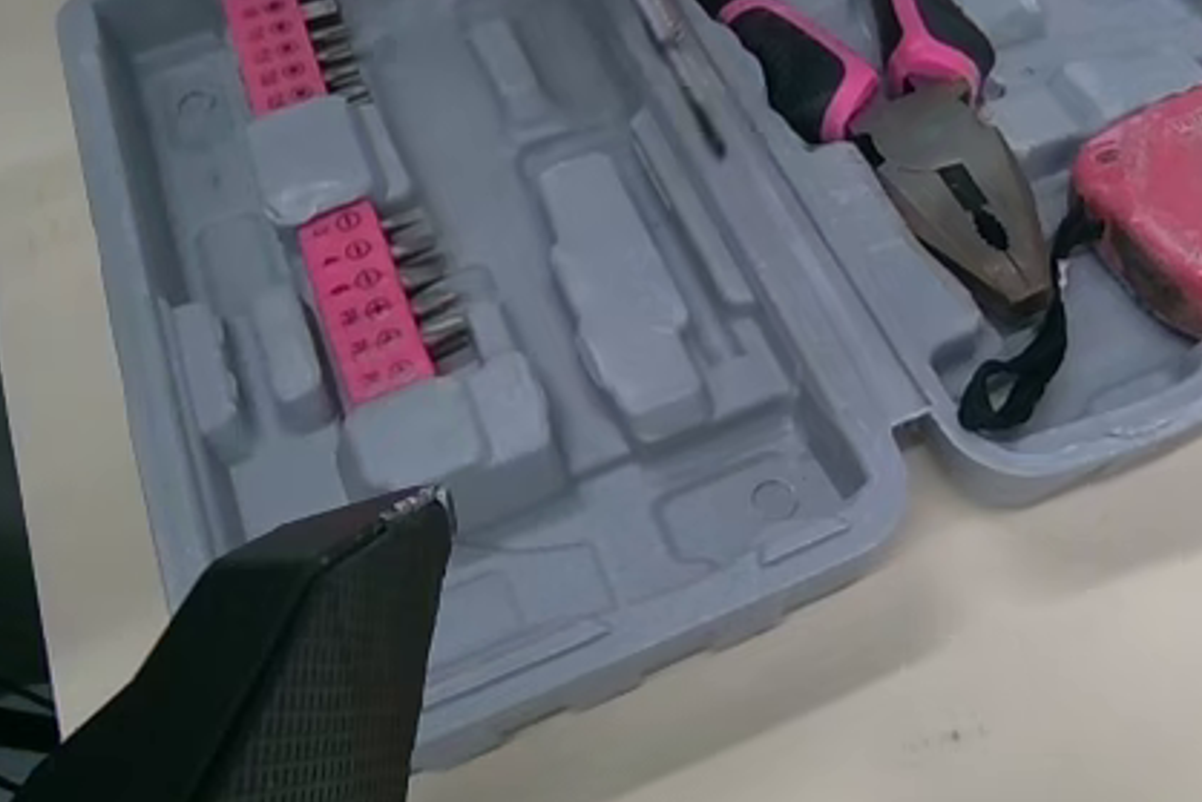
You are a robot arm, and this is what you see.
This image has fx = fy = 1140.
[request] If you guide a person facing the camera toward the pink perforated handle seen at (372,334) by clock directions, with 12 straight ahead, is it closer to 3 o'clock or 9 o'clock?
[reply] 3 o'clock
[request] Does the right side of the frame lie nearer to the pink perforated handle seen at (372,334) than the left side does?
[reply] no
